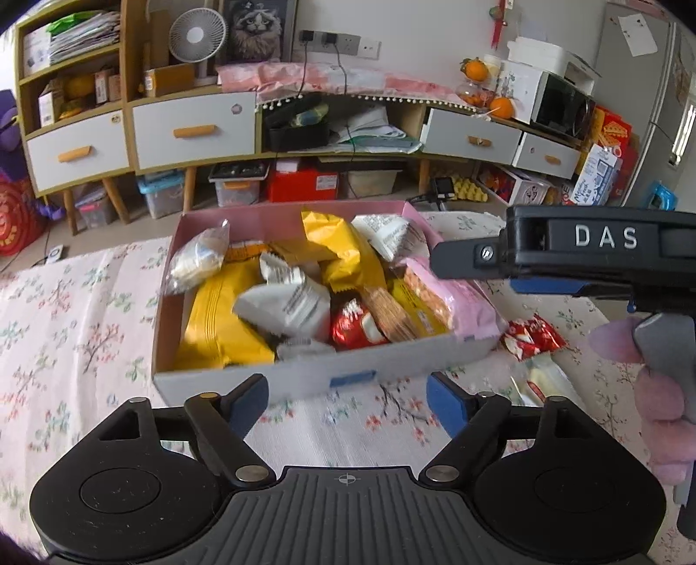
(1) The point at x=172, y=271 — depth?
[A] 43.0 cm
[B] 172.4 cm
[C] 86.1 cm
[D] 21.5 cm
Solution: [D]
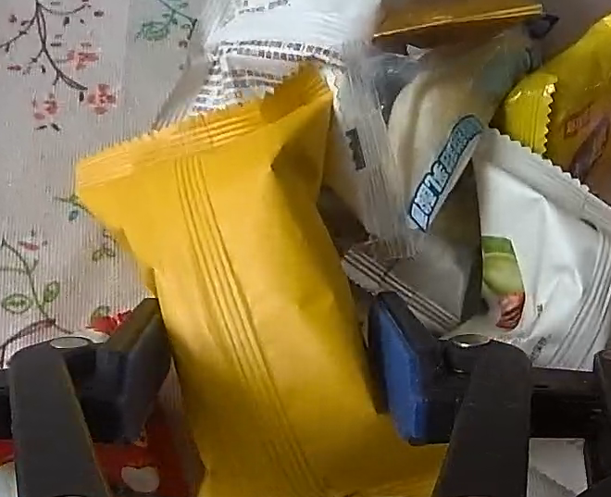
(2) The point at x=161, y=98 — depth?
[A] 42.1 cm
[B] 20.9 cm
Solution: [B]
